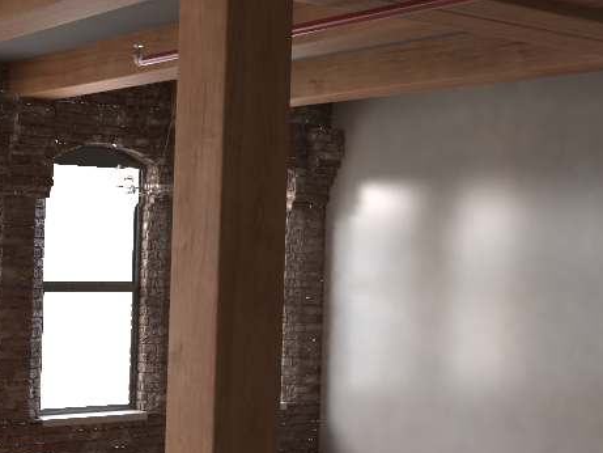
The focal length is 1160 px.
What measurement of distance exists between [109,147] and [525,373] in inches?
143

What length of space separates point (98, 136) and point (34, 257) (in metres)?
1.08

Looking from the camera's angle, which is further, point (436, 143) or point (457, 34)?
point (436, 143)

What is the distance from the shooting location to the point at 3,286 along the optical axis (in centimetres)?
853

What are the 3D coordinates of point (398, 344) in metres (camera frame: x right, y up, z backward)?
(0.80, -0.99, -9.85)

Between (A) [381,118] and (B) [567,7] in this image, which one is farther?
(A) [381,118]

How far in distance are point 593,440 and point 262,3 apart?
17.6 ft

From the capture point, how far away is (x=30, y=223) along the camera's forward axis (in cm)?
866

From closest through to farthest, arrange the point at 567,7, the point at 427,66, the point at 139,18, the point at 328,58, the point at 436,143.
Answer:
the point at 567,7, the point at 139,18, the point at 427,66, the point at 328,58, the point at 436,143

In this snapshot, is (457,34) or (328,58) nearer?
(457,34)

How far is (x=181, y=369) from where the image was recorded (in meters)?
4.06

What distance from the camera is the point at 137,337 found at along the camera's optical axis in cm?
949

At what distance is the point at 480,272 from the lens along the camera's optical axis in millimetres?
9197

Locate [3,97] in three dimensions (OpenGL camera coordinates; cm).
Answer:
(-222, 96, -847)

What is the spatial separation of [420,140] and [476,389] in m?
2.07

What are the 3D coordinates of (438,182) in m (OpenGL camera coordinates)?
(1.09, 0.35, -9.56)

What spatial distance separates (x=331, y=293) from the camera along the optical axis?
10495 millimetres

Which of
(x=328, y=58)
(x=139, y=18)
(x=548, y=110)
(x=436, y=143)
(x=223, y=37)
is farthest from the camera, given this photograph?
(x=436, y=143)

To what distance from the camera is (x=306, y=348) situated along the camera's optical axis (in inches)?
412

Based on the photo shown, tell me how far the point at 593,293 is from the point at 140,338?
3528 mm

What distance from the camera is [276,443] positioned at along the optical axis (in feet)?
13.4

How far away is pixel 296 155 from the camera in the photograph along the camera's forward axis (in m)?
10.3

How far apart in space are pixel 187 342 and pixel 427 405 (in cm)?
582
